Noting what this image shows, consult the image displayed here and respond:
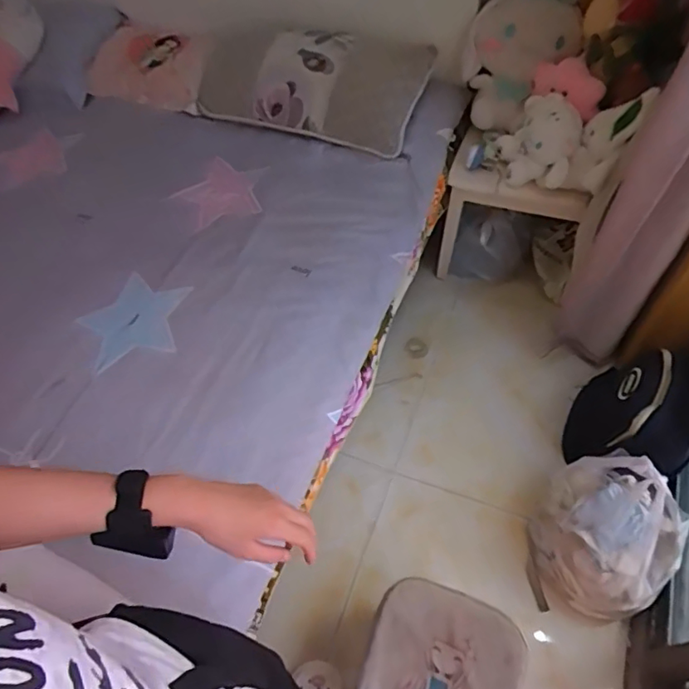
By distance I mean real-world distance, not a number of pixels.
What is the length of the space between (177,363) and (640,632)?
109.8 centimetres

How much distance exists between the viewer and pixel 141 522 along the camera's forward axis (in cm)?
44.6

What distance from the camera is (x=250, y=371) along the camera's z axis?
3.350ft

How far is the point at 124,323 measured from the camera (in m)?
1.076

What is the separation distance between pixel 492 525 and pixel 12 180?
144.4cm

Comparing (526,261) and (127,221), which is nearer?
(127,221)

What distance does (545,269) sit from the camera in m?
1.610

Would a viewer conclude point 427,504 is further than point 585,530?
Yes

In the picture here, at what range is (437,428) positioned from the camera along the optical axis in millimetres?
1465

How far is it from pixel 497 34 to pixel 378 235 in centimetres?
53.3

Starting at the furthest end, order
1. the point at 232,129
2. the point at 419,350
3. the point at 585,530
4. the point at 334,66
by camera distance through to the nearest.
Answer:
the point at 419,350 → the point at 232,129 → the point at 334,66 → the point at 585,530

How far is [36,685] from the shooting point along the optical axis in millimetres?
230

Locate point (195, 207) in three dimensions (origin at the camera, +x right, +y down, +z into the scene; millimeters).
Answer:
(-360, -329, 1269)

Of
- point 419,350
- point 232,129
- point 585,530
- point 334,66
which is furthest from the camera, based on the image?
point 419,350

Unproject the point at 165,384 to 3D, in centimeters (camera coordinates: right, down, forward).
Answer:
(-34.1, 7.7, 100.4)

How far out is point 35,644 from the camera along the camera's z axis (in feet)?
0.792

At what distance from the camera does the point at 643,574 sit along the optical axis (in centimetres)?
103.4

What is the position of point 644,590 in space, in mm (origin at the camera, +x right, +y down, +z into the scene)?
(590, 484, 1038)

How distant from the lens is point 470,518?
1335 mm

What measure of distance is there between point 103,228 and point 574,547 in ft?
4.222

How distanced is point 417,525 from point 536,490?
0.311 meters

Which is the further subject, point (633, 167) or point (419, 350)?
point (419, 350)

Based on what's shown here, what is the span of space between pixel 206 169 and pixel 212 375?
23.62 inches
